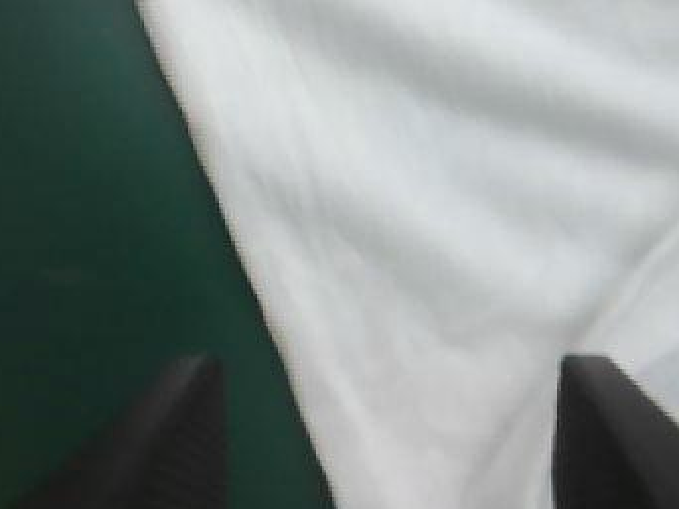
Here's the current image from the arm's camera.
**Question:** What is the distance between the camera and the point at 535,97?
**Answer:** Depth: 0.245 m.

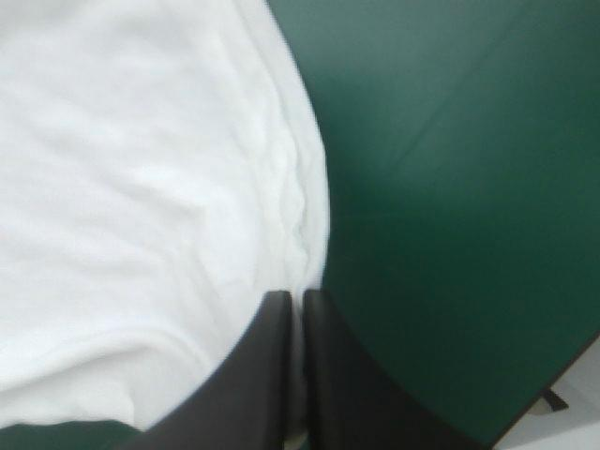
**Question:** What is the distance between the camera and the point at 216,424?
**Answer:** Depth: 0.064 m.

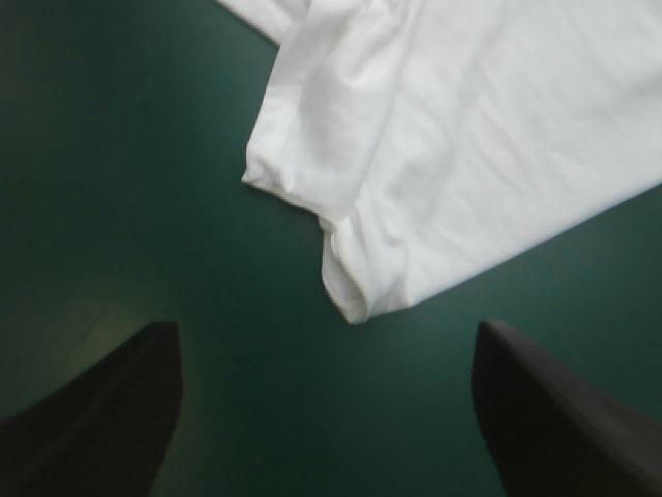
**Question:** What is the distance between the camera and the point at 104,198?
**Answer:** Depth: 0.291 m.

